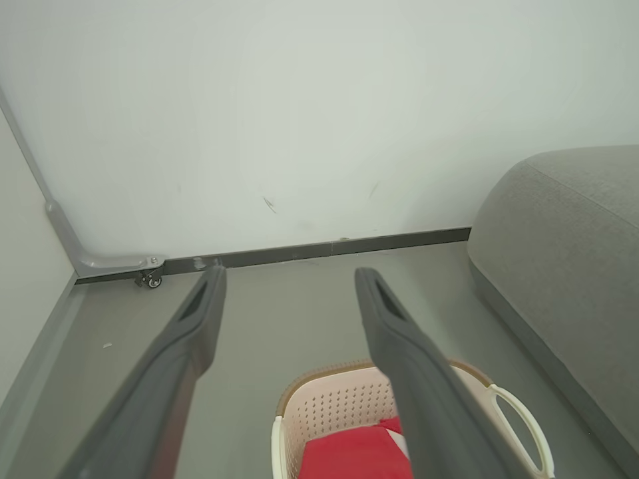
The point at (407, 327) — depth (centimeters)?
7.6
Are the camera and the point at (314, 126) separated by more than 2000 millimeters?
No.
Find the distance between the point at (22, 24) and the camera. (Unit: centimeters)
53.5
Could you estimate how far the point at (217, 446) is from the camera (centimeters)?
51.1
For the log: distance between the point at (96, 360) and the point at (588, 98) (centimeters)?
129.6
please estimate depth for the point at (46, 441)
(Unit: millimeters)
486
